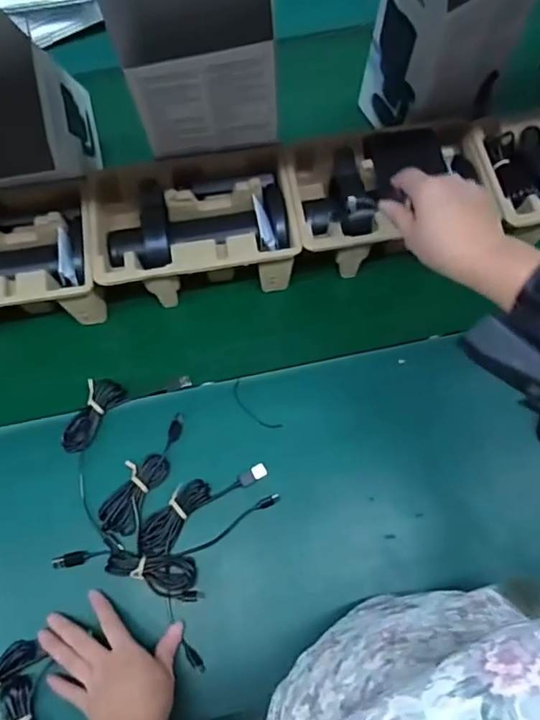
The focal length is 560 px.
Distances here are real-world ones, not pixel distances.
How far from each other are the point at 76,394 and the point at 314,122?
2.106ft

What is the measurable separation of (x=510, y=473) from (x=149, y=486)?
0.406 meters

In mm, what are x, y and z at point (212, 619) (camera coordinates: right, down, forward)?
(-59, 267, 578)

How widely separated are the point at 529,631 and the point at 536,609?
0.202 metres

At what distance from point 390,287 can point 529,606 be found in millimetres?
402

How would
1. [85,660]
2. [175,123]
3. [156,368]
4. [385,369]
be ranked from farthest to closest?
[156,368]
[385,369]
[175,123]
[85,660]

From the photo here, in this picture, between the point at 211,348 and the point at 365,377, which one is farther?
the point at 211,348

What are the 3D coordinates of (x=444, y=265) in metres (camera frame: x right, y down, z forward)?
(0.136, -0.074, 0.438)

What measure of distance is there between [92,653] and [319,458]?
0.299 m

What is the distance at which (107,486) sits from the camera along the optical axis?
2.007 feet

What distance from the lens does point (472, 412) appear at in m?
0.655

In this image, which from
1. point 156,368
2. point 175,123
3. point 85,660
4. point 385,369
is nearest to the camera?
point 85,660

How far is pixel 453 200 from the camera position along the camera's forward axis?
0.424 metres

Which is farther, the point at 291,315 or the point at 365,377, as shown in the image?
the point at 291,315

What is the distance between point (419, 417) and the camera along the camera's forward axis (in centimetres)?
66.9

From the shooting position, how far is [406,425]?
670mm

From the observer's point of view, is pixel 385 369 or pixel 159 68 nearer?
pixel 159 68

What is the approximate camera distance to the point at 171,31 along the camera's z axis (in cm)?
61.8

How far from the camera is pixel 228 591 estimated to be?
588 millimetres

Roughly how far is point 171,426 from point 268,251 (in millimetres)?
223

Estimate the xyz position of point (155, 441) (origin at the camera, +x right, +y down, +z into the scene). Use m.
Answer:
(-0.128, 0.091, 0.628)

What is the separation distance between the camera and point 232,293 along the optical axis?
0.730 metres

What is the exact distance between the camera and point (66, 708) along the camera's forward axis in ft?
1.798
